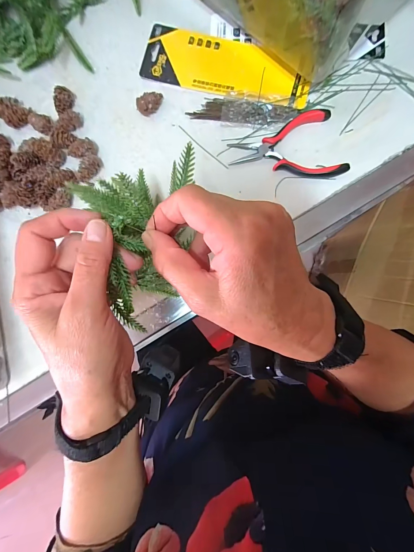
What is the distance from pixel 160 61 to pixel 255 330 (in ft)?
1.275

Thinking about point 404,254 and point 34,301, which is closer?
point 34,301

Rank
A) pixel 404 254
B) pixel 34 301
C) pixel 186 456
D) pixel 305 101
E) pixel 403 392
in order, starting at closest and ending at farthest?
1. pixel 34 301
2. pixel 403 392
3. pixel 186 456
4. pixel 305 101
5. pixel 404 254

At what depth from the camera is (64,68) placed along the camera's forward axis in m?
0.370

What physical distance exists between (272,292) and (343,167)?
255 mm

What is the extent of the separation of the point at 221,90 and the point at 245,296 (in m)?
0.326

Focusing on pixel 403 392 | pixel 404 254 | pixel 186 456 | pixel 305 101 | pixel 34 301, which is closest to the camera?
pixel 34 301

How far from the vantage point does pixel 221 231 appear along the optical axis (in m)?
0.133

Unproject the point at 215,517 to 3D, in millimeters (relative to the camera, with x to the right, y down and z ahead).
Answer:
(6, 182, 200)

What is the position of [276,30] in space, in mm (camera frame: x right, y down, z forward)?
(88, -311, 336)

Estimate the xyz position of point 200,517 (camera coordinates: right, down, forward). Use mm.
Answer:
(-5, 186, 204)

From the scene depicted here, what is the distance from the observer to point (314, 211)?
0.324 metres

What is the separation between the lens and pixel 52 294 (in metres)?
0.168

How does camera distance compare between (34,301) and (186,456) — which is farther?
(186,456)

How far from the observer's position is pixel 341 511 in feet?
0.599

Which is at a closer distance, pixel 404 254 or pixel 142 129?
pixel 142 129

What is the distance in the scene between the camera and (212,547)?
0.600 feet

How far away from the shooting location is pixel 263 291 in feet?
0.465

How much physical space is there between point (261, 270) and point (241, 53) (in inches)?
14.02

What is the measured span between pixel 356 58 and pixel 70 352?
454 millimetres

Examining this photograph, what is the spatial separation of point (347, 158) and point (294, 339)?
0.272 metres

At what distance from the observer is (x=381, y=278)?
69.0cm

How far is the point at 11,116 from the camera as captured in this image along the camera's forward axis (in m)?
0.348
